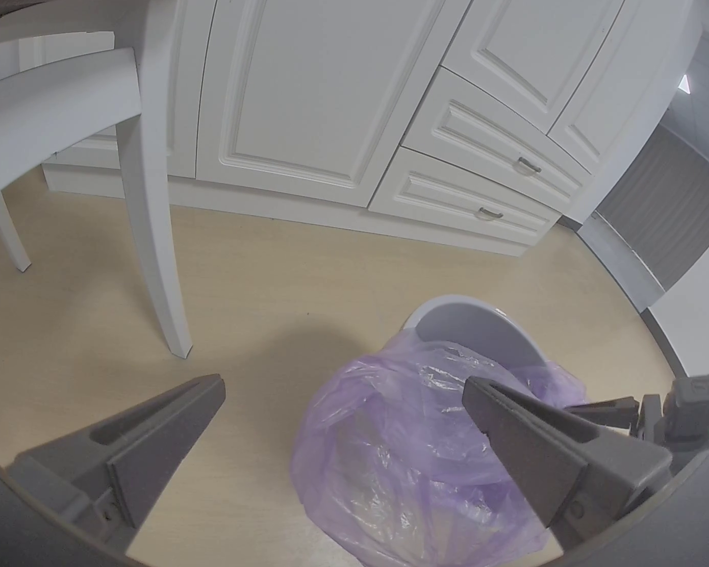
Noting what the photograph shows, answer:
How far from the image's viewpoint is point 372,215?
2.214 feet

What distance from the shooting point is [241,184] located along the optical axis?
0.508m

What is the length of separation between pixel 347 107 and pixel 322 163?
0.129 metres

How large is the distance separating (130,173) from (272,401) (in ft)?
1.122

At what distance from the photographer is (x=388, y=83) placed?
0.402m

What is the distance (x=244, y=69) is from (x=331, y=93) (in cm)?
15.8

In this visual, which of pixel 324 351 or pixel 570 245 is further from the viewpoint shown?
pixel 570 245

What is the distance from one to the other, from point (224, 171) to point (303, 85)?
0.233 meters

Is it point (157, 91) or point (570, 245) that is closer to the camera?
point (157, 91)

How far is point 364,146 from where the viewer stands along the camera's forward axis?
1.649ft

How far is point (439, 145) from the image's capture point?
0.528 meters

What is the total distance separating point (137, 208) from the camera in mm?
157

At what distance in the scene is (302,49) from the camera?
0.325 meters

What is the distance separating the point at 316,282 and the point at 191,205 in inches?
13.45

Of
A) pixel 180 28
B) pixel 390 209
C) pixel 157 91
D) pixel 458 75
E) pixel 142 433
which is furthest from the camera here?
pixel 390 209

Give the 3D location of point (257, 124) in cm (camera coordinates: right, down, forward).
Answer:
(-17.8, -29.1, 41.5)

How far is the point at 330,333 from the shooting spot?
1.583 ft

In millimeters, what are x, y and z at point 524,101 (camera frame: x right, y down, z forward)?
(404, -411, 465)

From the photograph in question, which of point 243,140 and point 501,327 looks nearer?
point 501,327

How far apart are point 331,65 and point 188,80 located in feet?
0.813

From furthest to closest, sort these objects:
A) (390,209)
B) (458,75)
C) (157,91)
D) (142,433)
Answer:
(390,209)
(458,75)
(157,91)
(142,433)

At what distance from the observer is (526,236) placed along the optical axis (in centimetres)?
90.7

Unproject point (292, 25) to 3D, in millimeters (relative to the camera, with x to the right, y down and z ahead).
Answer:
(-95, -399, 289)
